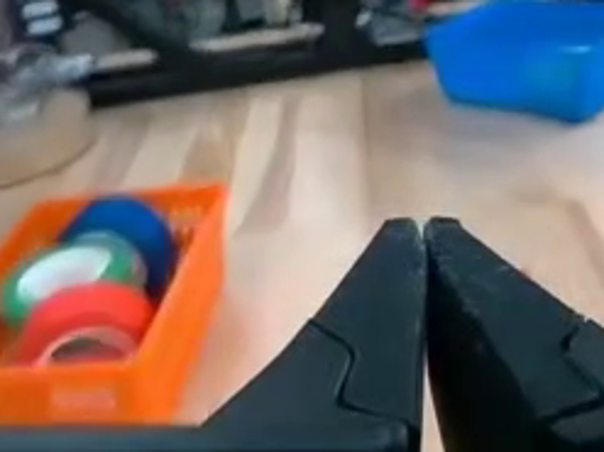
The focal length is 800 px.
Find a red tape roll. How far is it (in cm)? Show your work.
Location: (89, 318)
Edge pixels: (23, 326), (150, 319)
Size in the image = sqrt((150 - 23)^2 + (326 - 319)^2) = 127 px
True size ≈ 5.1 cm
Depth = focal length * true size / size in the image = 800 * 5.1 / 127 = 32.1 cm
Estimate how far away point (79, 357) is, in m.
0.324
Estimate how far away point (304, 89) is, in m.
0.717
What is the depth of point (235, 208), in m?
0.523
